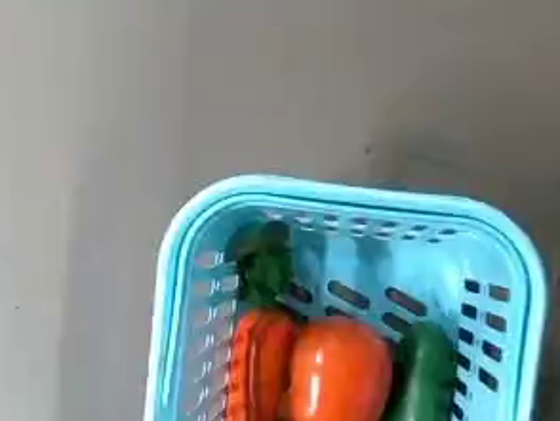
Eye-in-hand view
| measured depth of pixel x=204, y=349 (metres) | 0.44 |
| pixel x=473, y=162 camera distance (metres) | 0.52 |
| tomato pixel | x=341, y=381 |
